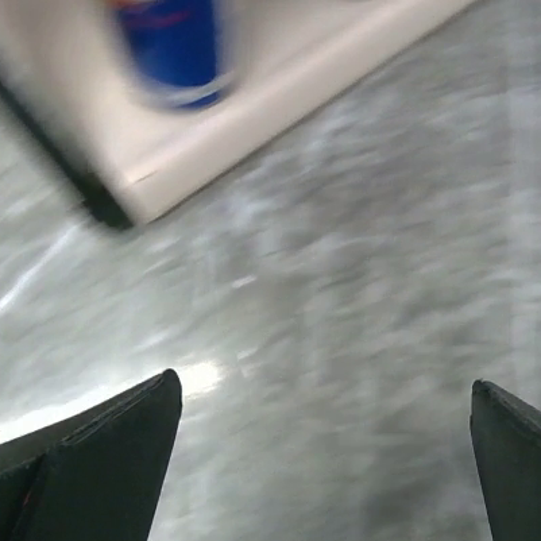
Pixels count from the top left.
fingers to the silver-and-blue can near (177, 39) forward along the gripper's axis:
5 in
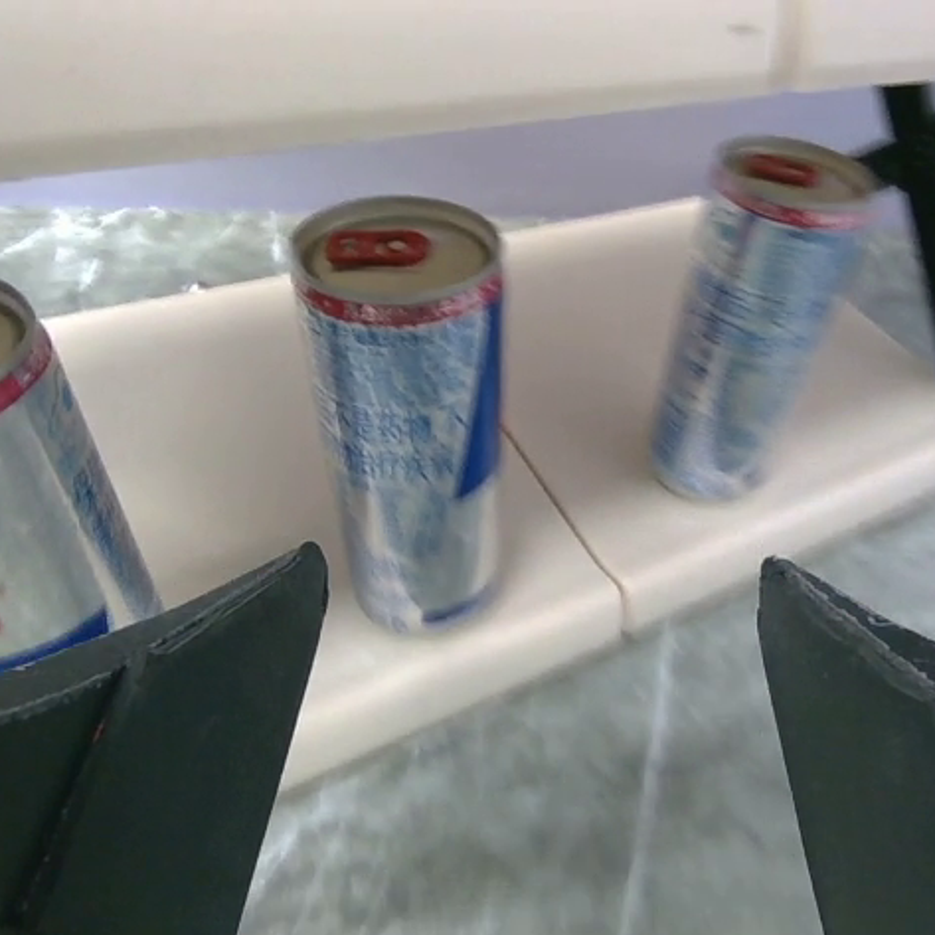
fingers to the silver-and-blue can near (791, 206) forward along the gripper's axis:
5 in
